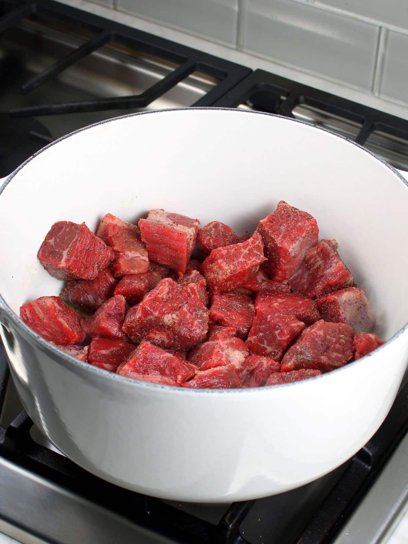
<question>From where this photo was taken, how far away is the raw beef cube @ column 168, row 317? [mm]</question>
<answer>about 584 mm</answer>
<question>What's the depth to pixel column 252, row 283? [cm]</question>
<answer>about 63.8 cm</answer>
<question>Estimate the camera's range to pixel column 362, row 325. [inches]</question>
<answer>about 23.3 in</answer>
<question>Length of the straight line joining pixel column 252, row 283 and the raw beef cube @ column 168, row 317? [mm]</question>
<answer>about 79 mm</answer>
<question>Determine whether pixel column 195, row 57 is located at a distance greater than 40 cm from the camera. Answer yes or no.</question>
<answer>yes</answer>
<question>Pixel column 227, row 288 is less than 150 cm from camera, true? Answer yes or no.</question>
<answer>yes</answer>
